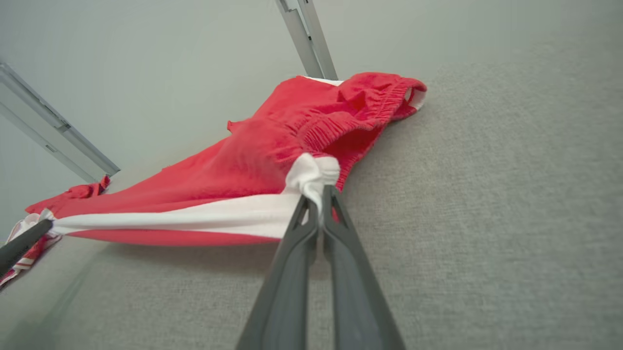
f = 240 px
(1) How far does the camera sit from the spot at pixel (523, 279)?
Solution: Maybe 0.107 m.
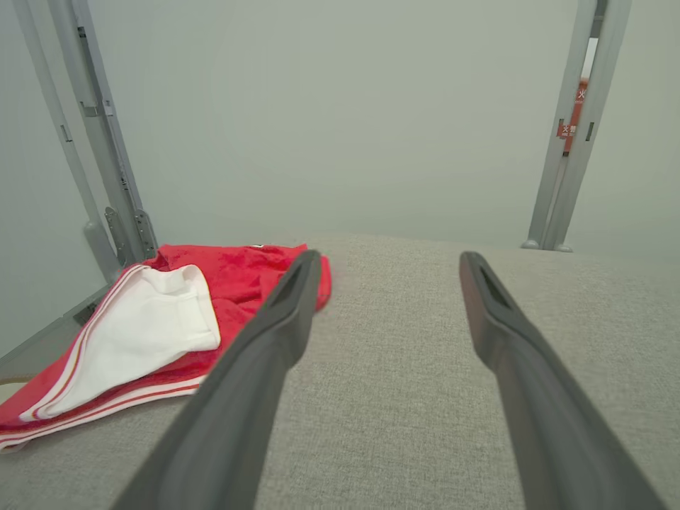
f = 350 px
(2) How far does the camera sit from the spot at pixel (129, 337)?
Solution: Maybe 0.293 m.
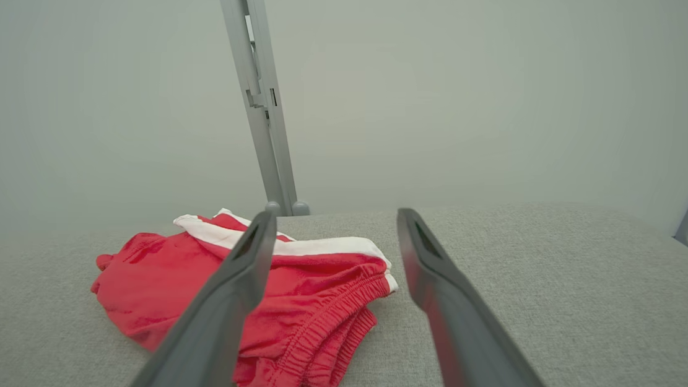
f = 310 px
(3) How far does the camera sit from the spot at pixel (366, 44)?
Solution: Maybe 0.561 m.
